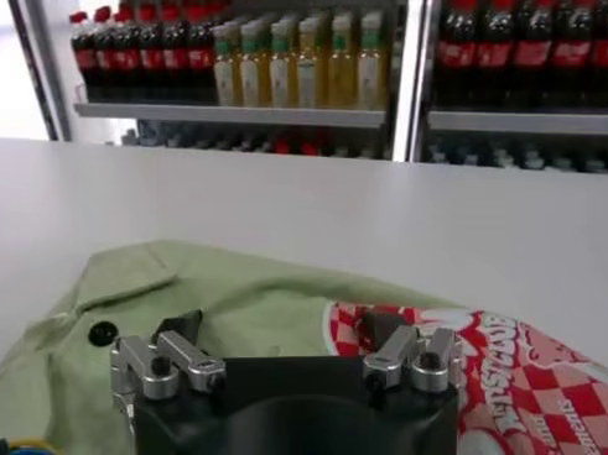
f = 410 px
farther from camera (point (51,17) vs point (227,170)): point (51,17)
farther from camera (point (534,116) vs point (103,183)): point (534,116)
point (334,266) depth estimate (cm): 32
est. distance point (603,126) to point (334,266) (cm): 86
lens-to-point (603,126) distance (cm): 90
